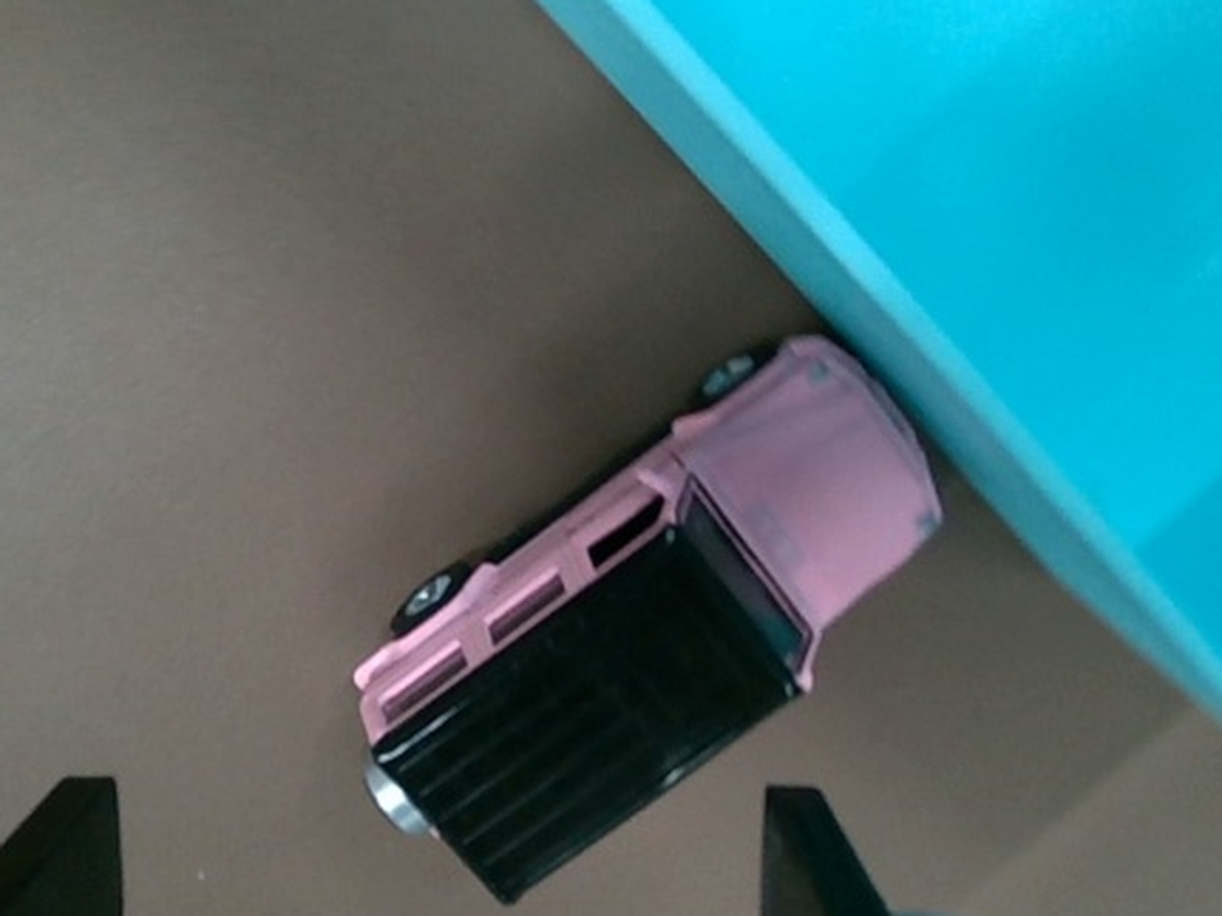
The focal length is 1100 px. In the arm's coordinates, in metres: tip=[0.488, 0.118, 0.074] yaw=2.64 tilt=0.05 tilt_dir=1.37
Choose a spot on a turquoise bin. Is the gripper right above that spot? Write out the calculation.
Turquoise bin: pixel (1022, 21)
Where the gripper would land: (457, 716)
Error right in the image ≈ 0.117 m
Error up in the image ≈ 0.126 m
Image right, in the arm's axes = (cos(yaw), sin(yaw)) = (cos(2.64), sin(2.64)) = (-0.877, 0.481)
Image up, in the arm's axes = (-sin(yaw), cos(yaw)) = (-0.481, -0.877)
Move = error right · image right + error up · image up = 0.117 · (-0.877, 0.481) + 0.126 · (-0.481, -0.877) = (-0.163, -0.054) m
New position = tip + move = (0.488, 0.118) + (-0.163, -0.054) = (0.325, 0.064) m
Length of the move = √((-0.163)² + (-0.054)²) = 0.172 m
Lined up (within 0.02 m)? 0.172 ≥ 0.02, so no
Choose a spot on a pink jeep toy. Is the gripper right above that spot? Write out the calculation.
Pink jeep toy: pixel (576, 665)
Where the gripper would land: (457, 716)
Error right in the image ≈ 0.021 m
Error up in the image ≈ 0.009 m
Image right, in the arm's axes = (cos(yaw), sin(yaw)) = (cos(2.64), sin(2.64)) = (-0.877, 0.481)
Image up, in the arm's axes = (-sin(yaw), cos(yaw)) = (-0.481, -0.877)
Move = error right · image right + error up · image up = 0.021 · (-0.877, 0.481) + 0.009 · (-0.481, -0.877) = (-0.023, 0.002) m
New position = tip + move = (0.488, 0.118) + (-0.023, 0.002) = (0.465, 0.120) m
Length of the move = √((-0.023)² + 0.002²) = 0.023 m
Lined up (within 0.02 m)? 0.023 ≥ 0.02, so no
